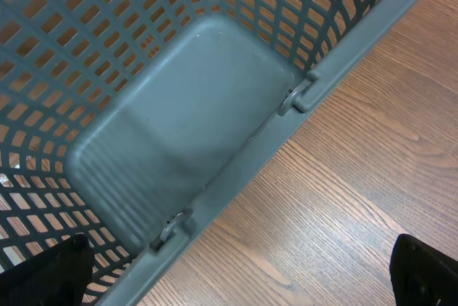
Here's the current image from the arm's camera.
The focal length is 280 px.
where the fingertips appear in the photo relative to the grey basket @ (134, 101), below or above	below
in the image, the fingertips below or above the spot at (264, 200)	below
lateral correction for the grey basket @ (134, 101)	left
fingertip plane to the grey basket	0.37 meters
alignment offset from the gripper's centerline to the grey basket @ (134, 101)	left by 0.15 meters and down by 0.05 meters
